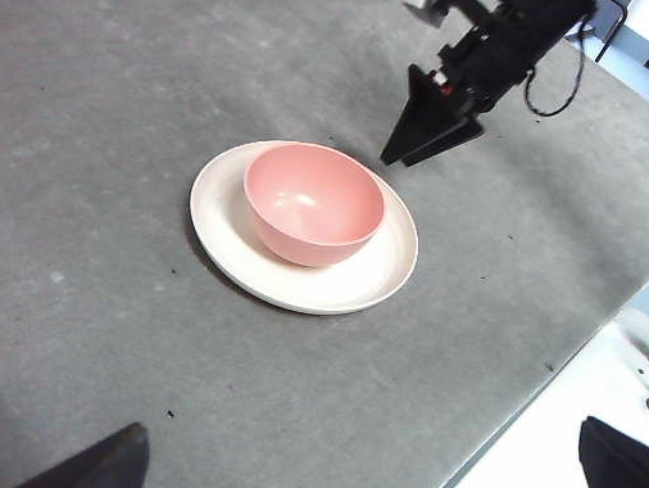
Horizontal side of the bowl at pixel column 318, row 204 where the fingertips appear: right
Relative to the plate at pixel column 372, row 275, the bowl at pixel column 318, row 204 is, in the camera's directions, 0.050 m left, 0.066 m up and 0.021 m forward.
